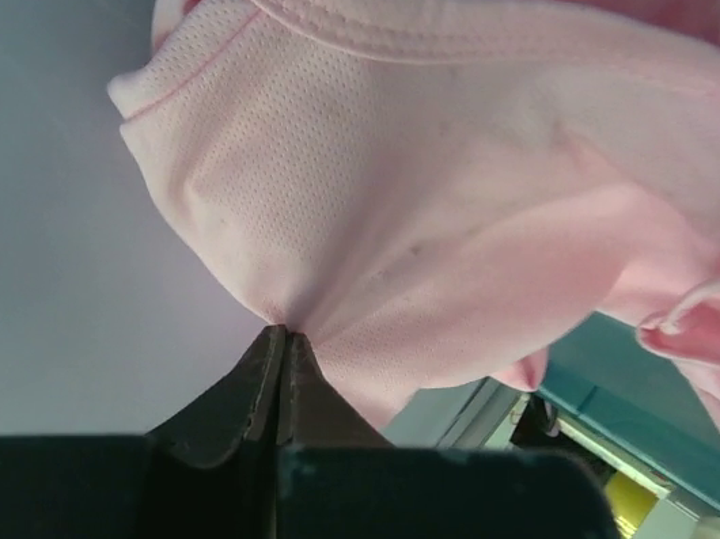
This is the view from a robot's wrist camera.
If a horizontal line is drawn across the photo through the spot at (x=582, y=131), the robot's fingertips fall below it.
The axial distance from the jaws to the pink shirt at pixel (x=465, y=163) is 2.6 centimeters.
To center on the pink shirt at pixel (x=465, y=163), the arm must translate right.
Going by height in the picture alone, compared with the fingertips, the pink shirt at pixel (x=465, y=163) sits higher.
